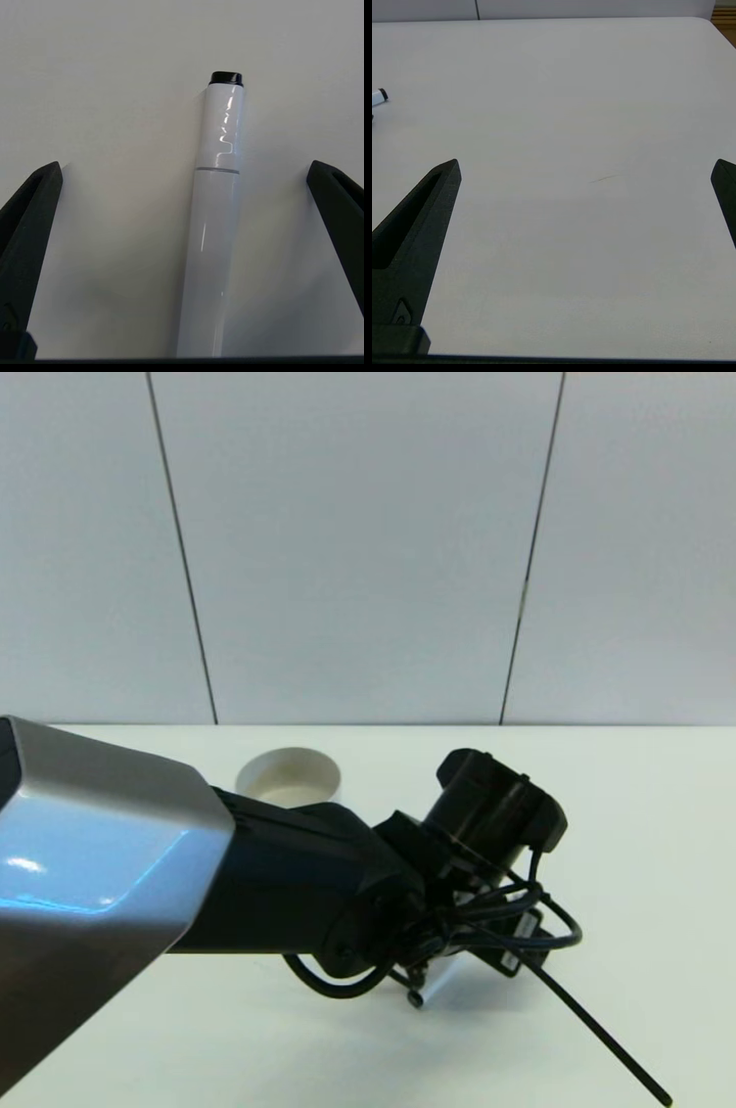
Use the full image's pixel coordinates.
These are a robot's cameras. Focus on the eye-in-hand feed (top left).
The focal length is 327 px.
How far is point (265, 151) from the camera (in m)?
0.130
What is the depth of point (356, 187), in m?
0.098
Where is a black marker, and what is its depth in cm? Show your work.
Location: (213, 222)
Edges: (190, 213), (237, 217)
Apparent size = √((237 − 190)² + (217 − 213)²) = 47 px
True size ≈ 1.8 cm
Distance from the camera = focal length × true size ÷ apparent size = 327 × 1.8 ÷ 47 = 12.5 cm
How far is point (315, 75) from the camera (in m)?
0.132
